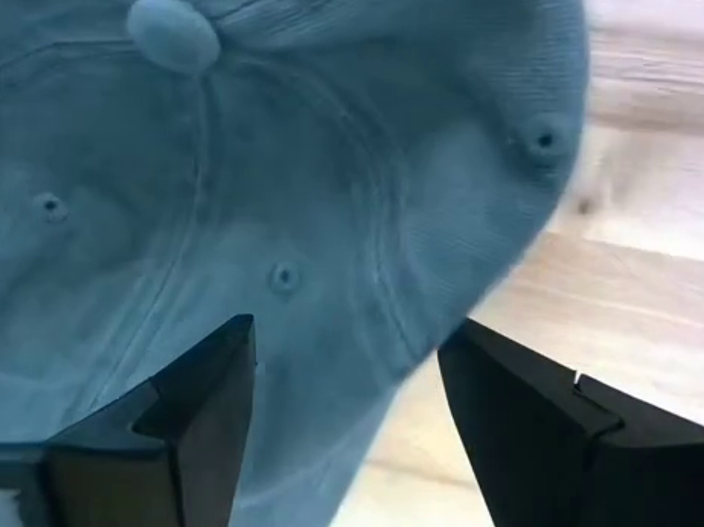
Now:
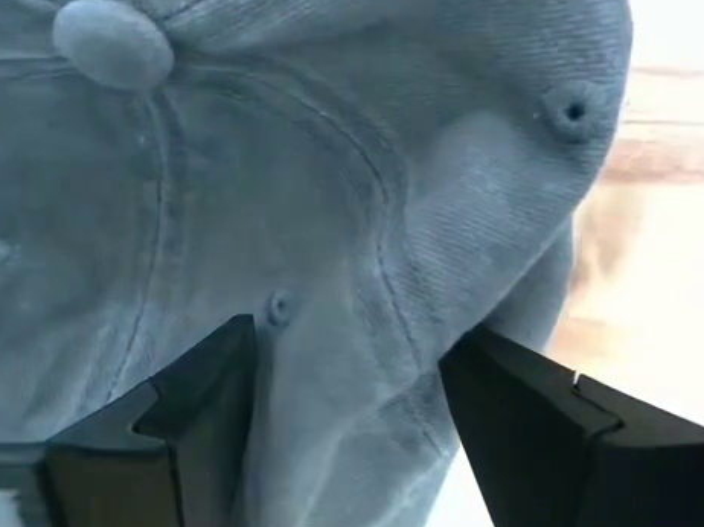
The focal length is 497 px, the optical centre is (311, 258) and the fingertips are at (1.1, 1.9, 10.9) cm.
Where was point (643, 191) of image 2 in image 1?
[652, 137]
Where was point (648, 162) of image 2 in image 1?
[657, 113]
